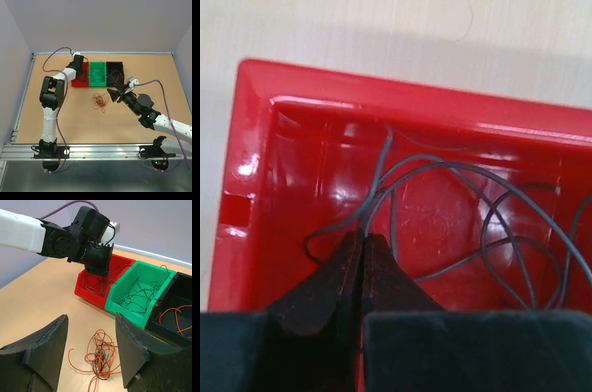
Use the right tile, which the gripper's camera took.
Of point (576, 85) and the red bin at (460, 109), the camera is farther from point (576, 85).
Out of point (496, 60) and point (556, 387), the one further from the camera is point (496, 60).
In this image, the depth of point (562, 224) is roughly 164 millimeters.
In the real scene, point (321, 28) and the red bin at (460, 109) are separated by 89 millimeters, point to point.
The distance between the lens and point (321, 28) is 164 millimeters.
